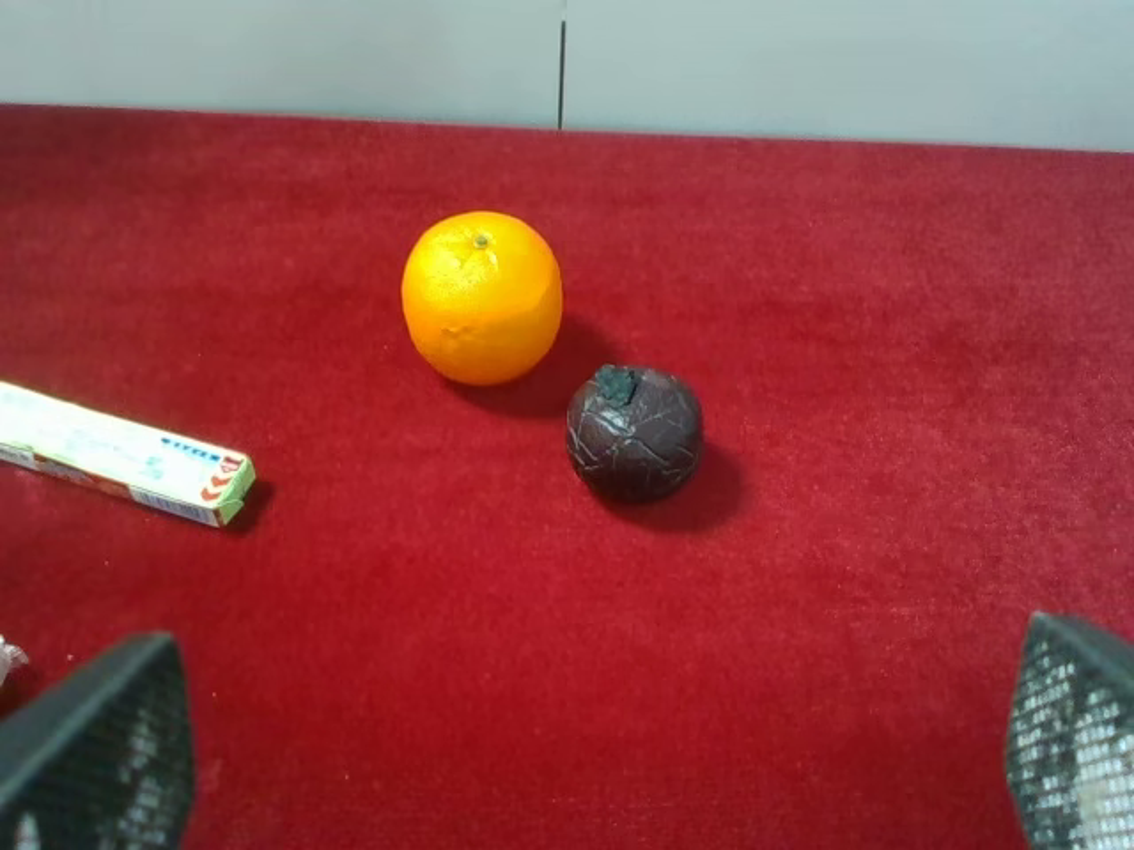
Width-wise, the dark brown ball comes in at 6 cm.
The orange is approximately 7 cm in width.
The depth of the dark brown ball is 43 cm.
